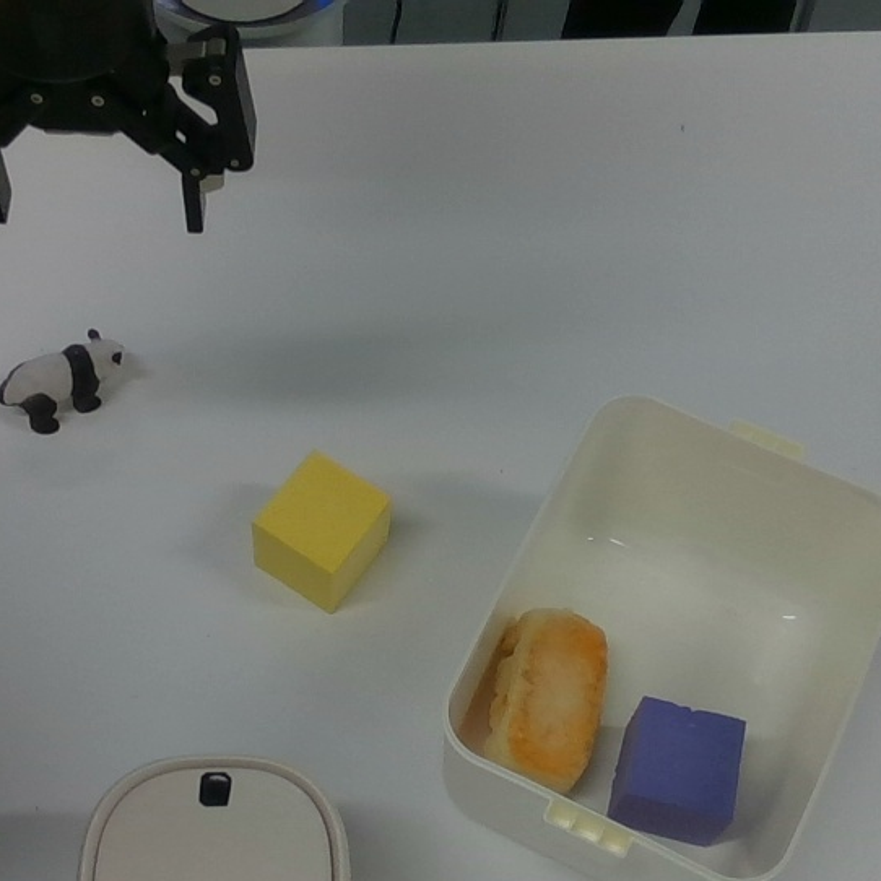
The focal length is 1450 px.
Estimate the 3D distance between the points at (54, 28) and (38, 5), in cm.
1.2
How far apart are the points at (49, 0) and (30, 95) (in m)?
0.071
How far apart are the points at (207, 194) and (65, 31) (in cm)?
12.9
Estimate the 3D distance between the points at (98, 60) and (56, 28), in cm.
2.4
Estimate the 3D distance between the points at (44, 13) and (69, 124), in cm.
8.8
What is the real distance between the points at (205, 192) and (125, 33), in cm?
10.9
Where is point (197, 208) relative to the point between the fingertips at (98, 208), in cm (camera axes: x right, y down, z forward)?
4.9, 0.5, -2.1
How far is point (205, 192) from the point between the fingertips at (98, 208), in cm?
5.8
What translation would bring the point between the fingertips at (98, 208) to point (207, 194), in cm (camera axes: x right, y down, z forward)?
5.4, -0.1, -2.4
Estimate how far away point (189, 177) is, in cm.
64.9
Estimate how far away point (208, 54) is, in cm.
59.4
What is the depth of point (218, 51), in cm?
59.4
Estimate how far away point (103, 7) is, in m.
0.543
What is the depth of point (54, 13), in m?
0.535
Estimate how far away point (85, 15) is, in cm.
54.0
